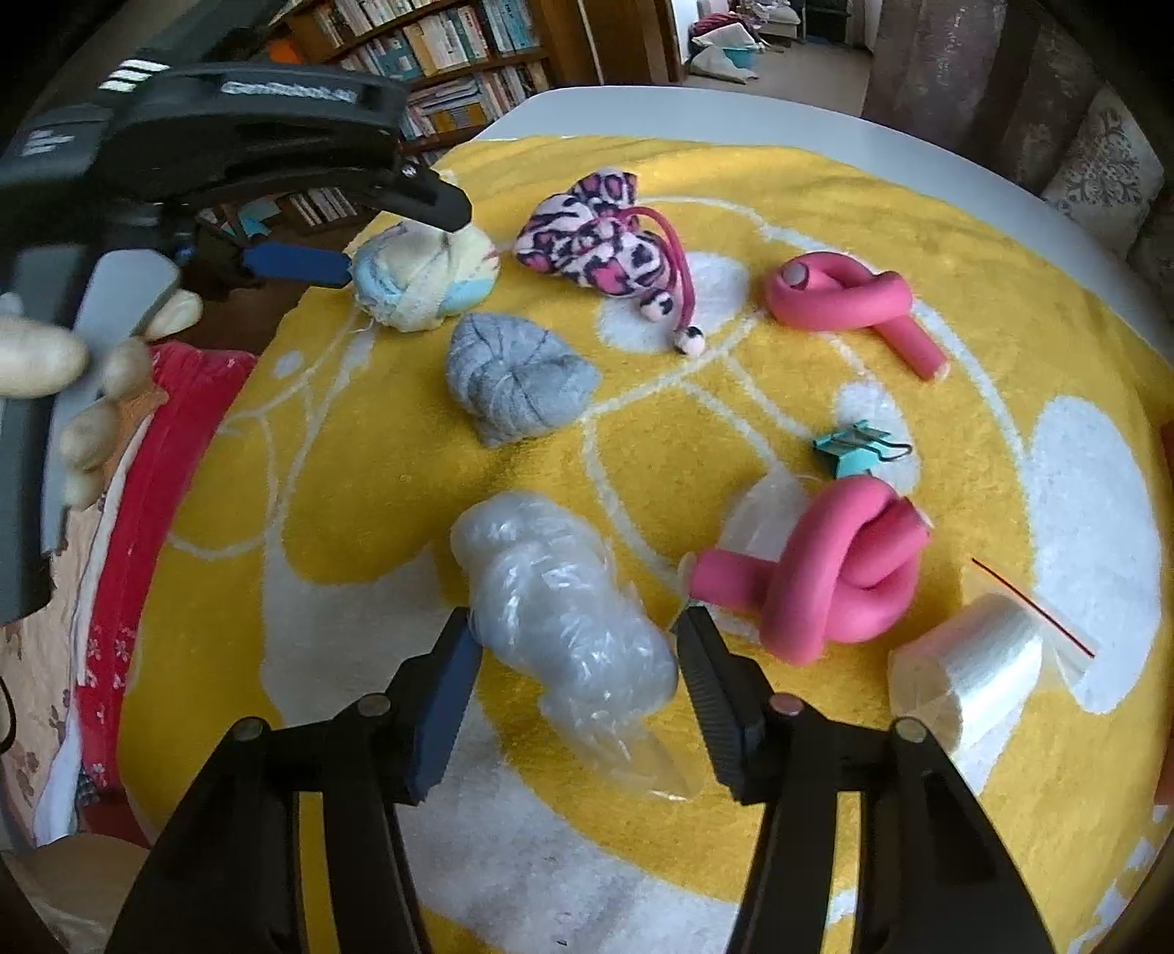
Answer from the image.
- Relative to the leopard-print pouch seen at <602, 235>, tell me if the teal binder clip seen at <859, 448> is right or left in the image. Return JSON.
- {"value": "right"}
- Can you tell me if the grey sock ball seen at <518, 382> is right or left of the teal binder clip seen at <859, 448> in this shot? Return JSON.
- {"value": "left"}
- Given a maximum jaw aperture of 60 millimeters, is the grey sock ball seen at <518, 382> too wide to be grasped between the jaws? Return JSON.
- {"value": false}
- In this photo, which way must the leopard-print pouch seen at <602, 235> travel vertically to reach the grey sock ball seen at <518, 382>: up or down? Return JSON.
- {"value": "down"}
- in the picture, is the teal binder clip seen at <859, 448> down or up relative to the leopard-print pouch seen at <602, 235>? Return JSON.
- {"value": "down"}
